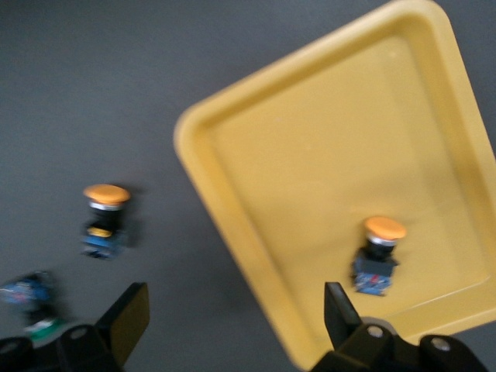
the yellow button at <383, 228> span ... 4.0 centimetres
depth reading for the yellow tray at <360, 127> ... 30.3 centimetres
